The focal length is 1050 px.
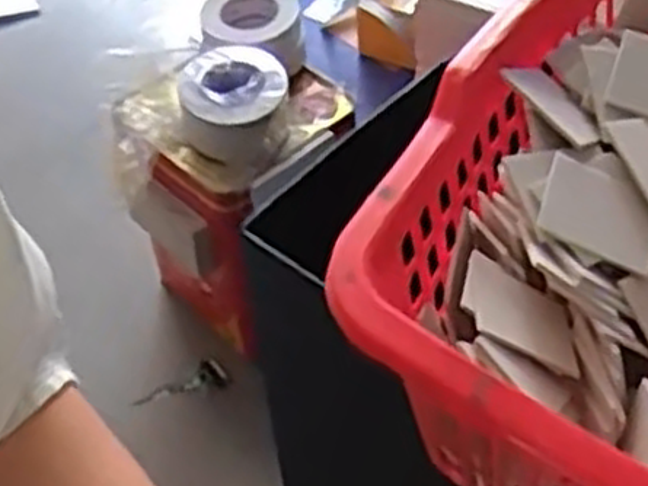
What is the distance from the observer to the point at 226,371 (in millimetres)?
1496

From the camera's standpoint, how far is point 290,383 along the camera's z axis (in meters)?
1.26

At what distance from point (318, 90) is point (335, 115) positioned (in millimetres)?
43

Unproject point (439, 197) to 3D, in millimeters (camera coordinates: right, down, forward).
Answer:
(52, -21, 470)

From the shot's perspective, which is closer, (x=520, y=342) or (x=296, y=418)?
(x=520, y=342)

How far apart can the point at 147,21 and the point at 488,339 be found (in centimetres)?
177.9

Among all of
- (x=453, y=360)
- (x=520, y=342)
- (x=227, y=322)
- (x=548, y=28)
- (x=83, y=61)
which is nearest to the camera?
(x=453, y=360)

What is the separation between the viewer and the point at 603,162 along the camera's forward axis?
1.561 feet

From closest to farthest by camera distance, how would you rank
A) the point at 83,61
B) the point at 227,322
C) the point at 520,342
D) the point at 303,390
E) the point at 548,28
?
the point at 520,342
the point at 548,28
the point at 303,390
the point at 227,322
the point at 83,61

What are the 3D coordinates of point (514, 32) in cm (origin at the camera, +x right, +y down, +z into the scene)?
(9.3, -10.2, 50.6)

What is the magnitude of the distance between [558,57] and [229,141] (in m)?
0.81

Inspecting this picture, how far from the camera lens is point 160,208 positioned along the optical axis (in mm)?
1341

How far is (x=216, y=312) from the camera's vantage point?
4.906 ft

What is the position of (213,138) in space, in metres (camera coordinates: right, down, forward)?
(-0.135, -0.127, 1.284)

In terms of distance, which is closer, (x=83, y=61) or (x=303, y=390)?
(x=303, y=390)

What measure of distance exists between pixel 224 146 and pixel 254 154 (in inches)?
1.54

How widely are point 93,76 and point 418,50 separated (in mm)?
815

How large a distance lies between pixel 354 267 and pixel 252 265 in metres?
0.82

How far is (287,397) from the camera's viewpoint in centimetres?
126.4

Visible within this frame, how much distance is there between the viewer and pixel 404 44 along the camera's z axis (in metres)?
1.58

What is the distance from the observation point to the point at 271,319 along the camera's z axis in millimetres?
1250

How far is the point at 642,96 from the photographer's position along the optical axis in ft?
1.61

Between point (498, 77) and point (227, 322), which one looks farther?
point (227, 322)
